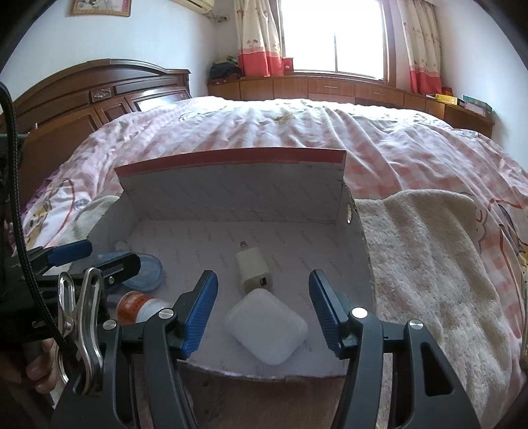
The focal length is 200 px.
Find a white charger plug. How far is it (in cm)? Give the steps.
Location: (254, 274)
Edge pixels: (239, 269), (266, 263)
Apparent size = √((266 − 239)² + (269 − 263)²) = 28 px
Physical size ≈ 2.2 cm
Distance from the camera = focal length × physical size ÷ apparent size = 200 × 2.2 ÷ 28 = 15.7 cm
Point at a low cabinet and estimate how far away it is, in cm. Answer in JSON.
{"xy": [330, 89], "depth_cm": 177.0}
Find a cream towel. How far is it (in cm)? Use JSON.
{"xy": [429, 264], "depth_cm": 15.1}
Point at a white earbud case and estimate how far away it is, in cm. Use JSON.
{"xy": [266, 325], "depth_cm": 12.7}
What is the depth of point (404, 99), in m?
1.56
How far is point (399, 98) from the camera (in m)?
1.58
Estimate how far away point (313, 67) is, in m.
2.06
